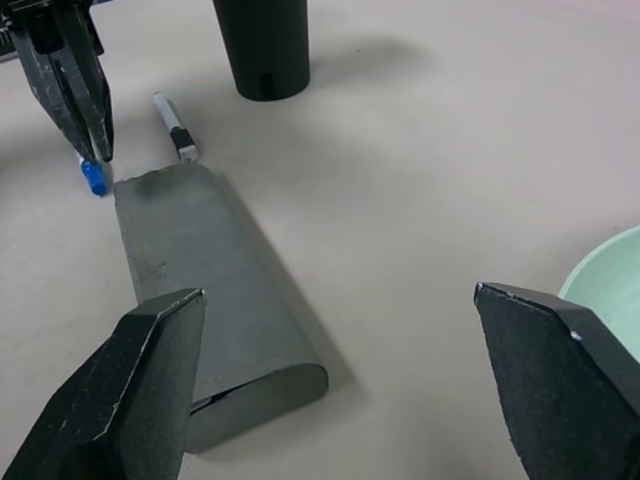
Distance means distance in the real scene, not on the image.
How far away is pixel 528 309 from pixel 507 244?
0.159 metres

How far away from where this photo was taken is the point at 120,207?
0.243 m

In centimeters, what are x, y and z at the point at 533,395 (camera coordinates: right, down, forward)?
(3.5, 2.6, 8.2)

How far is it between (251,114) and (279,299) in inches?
7.86

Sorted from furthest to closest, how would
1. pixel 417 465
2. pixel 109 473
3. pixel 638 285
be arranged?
pixel 638 285, pixel 417 465, pixel 109 473

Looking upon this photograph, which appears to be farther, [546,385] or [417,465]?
[417,465]

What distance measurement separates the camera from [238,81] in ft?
1.182

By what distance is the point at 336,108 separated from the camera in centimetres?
34.5

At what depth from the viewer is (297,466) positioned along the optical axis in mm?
162

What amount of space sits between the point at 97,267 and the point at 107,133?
70 millimetres

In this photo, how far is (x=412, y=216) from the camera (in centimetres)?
25.3

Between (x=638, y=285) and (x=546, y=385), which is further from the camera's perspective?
(x=638, y=285)

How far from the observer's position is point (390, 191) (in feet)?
0.887

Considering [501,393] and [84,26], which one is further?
[84,26]

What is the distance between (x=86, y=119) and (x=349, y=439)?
179 mm

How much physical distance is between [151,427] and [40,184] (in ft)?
0.973

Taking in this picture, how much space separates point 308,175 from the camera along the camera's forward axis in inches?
11.36

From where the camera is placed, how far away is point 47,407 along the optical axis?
6.2 centimetres

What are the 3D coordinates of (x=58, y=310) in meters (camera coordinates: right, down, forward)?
(-0.126, 0.034, 0.225)

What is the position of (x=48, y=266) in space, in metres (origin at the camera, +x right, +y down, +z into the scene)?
(-0.144, 0.014, 0.250)

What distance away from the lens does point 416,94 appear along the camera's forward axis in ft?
1.151

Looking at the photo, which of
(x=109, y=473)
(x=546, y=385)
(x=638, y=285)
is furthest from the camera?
(x=638, y=285)

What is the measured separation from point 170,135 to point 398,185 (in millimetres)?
156
